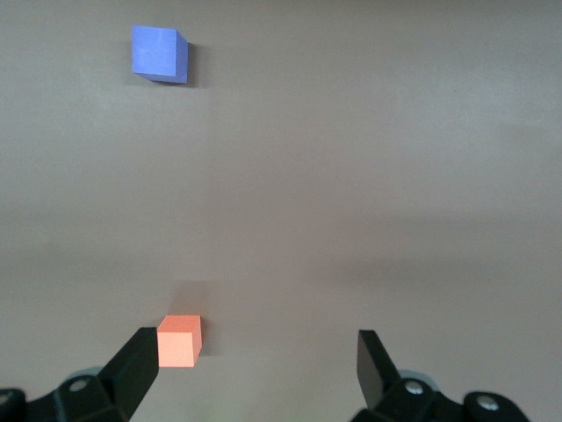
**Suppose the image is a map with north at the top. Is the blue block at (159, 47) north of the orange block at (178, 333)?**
yes

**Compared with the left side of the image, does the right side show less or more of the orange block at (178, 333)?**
less

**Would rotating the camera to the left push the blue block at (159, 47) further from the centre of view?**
no

